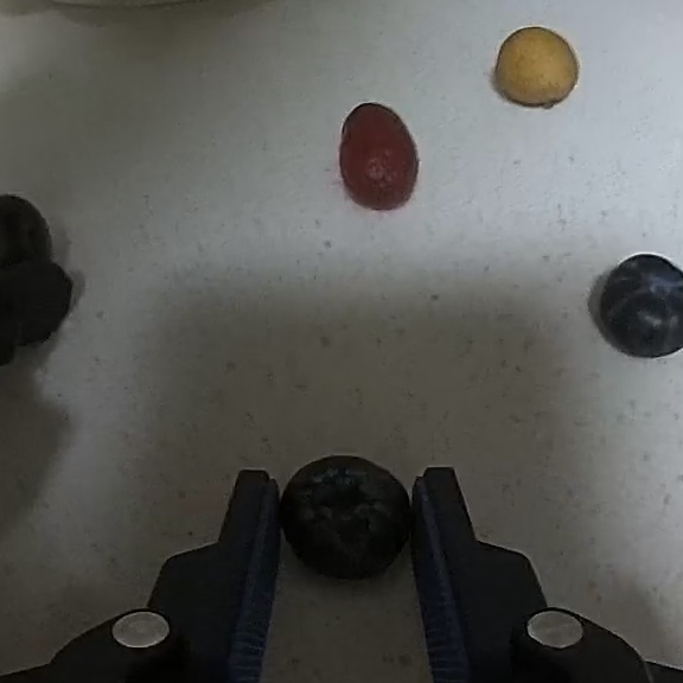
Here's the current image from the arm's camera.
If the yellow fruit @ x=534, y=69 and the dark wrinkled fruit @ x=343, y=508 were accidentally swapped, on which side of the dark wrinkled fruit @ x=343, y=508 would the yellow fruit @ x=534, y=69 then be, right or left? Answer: left
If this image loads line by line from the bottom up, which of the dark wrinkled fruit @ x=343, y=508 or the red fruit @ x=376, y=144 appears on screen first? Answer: the dark wrinkled fruit
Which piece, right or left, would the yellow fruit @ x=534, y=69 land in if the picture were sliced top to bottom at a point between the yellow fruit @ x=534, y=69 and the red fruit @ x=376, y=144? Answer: right
